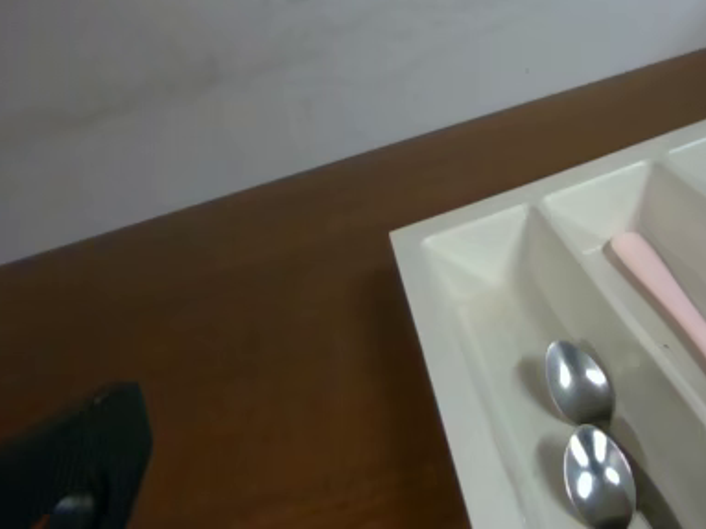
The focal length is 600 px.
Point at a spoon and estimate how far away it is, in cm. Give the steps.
Position in the image: (600, 476)
Edges: (564, 477), (633, 477)
Size in the image = 633 - 564 = 69 px
True size ≈ 2.6 cm
Distance = focal length × true size / size in the image = 600 × 2.6 / 69 = 22.6 cm
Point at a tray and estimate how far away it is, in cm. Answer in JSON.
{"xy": [517, 282], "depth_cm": 37.3}
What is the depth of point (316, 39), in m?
0.571
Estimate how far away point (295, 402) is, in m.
0.347
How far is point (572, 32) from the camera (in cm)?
59.2
